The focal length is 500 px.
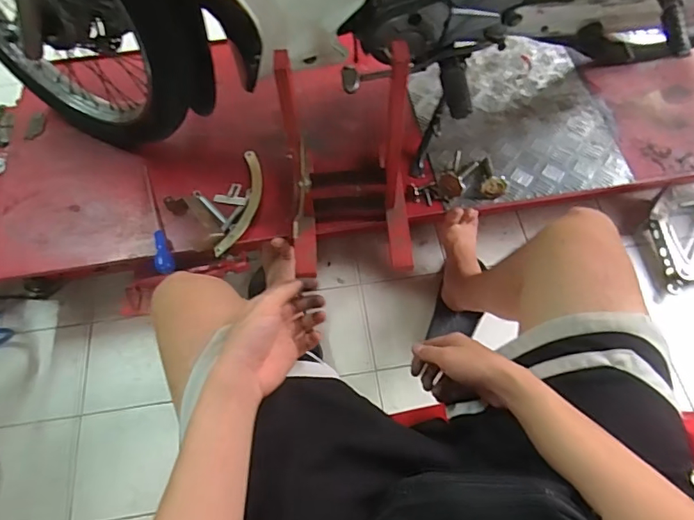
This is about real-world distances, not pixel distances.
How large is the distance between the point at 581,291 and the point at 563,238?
61 millimetres

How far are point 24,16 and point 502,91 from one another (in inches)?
35.44

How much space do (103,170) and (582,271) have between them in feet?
3.018

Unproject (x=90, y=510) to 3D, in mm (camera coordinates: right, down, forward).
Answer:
(-470, 459, 914)

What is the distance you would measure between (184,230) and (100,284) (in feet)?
0.883

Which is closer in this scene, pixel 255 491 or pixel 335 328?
pixel 255 491

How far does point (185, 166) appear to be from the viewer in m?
1.026

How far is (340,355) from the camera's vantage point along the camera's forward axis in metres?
1.030

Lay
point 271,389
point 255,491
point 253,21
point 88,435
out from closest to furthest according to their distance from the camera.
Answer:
point 255,491, point 271,389, point 253,21, point 88,435

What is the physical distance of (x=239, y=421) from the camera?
1.399 ft

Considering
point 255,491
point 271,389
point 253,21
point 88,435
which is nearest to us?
point 255,491

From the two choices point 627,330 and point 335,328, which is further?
point 335,328

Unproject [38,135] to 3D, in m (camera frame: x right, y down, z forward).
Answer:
(-0.663, -0.268, 1.071)

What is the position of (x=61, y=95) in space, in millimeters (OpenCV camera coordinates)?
(-580, -335, 1014)

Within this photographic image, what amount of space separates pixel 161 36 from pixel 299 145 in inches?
10.70

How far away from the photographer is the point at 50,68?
3.286ft

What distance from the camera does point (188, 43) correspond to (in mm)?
776

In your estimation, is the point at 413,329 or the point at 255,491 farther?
the point at 413,329

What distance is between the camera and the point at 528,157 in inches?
40.20

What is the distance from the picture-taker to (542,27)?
0.873 m

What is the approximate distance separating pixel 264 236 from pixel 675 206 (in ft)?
2.931

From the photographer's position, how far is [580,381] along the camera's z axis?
1.562 feet

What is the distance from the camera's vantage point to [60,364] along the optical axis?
1.032 meters
